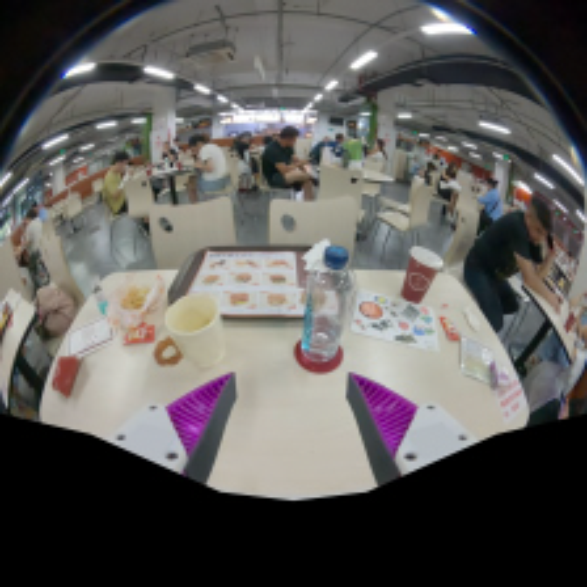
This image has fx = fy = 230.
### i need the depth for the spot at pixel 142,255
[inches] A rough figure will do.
88

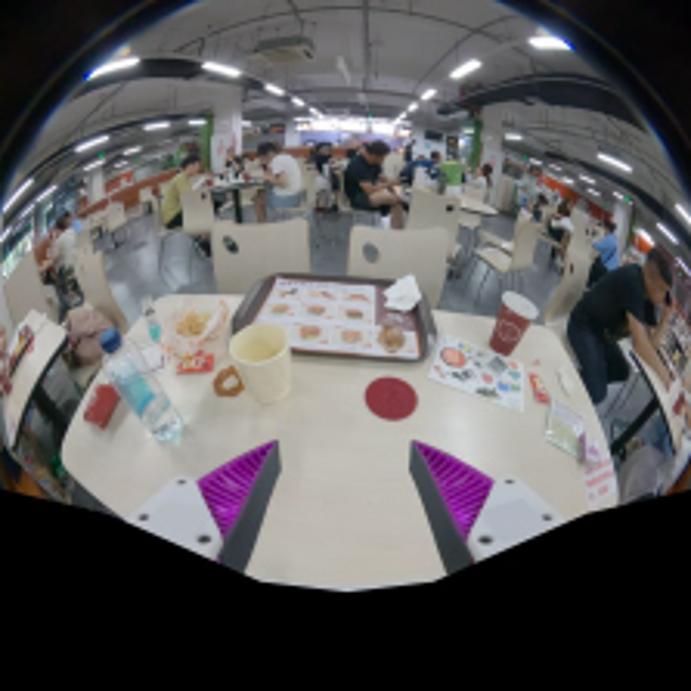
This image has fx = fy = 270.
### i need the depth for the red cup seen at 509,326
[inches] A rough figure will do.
19

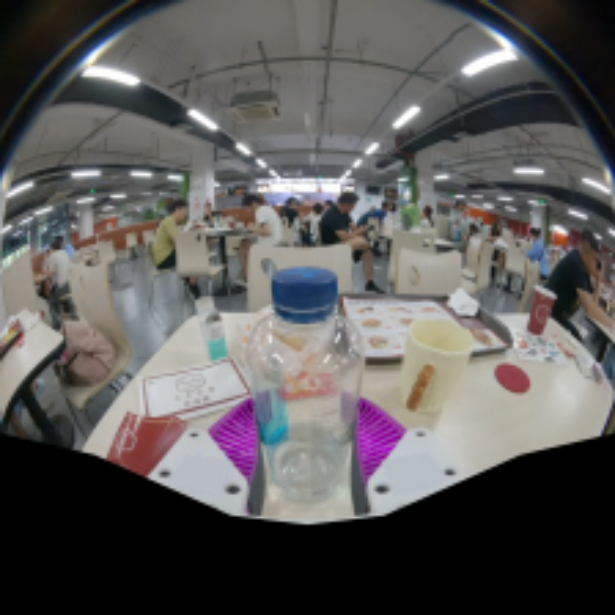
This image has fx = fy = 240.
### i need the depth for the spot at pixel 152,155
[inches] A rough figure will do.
186

